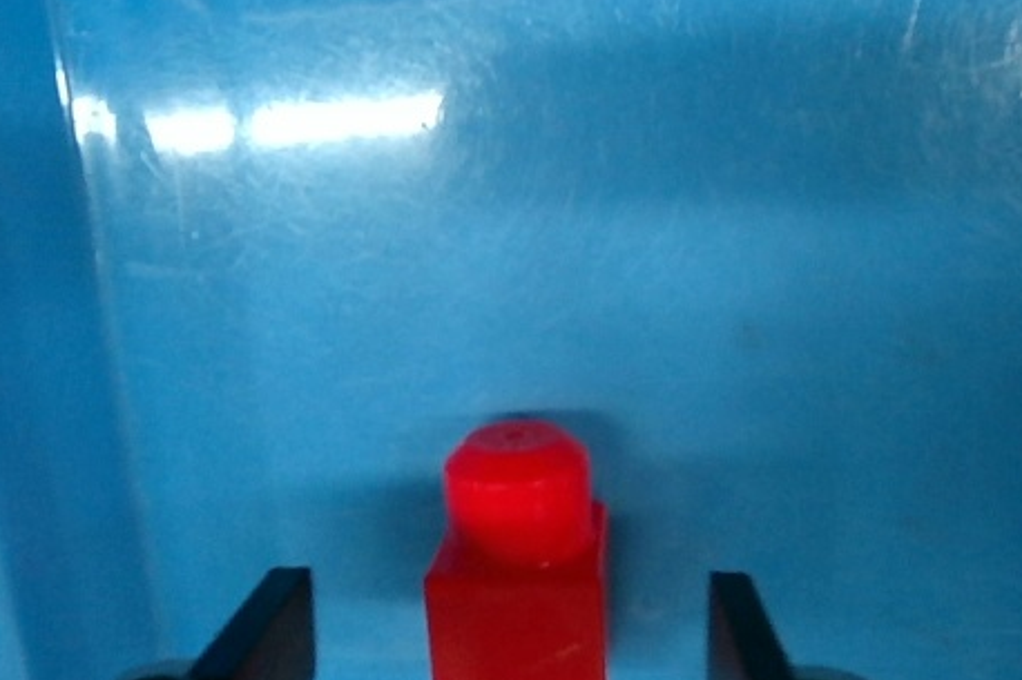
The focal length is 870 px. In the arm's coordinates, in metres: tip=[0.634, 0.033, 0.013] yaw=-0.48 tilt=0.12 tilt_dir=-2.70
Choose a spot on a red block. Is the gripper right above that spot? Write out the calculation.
Red block: pixel (518, 569)
Going straight down, the gripper lands at: (508, 639)
Offset right in the image: about 0.005 m
Offset up in the image: about 0.022 m
Image right, in the arm's axes = (cos(yaw), sin(yaw)) = (cos(-0.48), sin(-0.48)) = (0.887, -0.462)
Image up, in the arm's axes = (-sin(yaw), cos(yaw)) = (0.462, 0.887)
Move = offset right * image right + offset up * image up = 0.005 * (0.887, -0.462) + 0.022 * (0.462, 0.887) = (0.015, 0.017) m
Goal = tip + move = (0.634, 0.033) + (0.015, 0.017) = (0.649, 0.050) m
Length of the move = sqrt(0.015^2 + 0.017^2) = 0.023 m
Lined up (within 0.02 m)? 0.023 >= 0.02, so no
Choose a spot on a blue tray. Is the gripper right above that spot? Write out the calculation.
Blue tray: pixel (782, 130)
Going straight down, the gripper lands at: (508, 639)
Offset right in the image: about 0.051 m
Offset up in the image: about 0.094 m
Image right, in the arm's axes = (cos(yaw), sin(yaw)) = (cos(-0.48), sin(-0.48)) = (0.887, -0.462)
Image up, in the arm's axes = (-sin(yaw), cos(yaw)) = (0.462, 0.887)
Move = offset right * image right + offset up * image up = 0.051 * (0.887, -0.462) + 0.094 * (0.462, 0.887) = (0.089, 0.060) m
Goal = tip + move = (0.634, 0.033) + (0.089, 0.060) = (0.723, 0.093) m
Length of the move = sqrt(0.089^2 + 0.060^2) = 0.107 m
Lined up (within 0.02 m)? 0.107 >= 0.02, so no
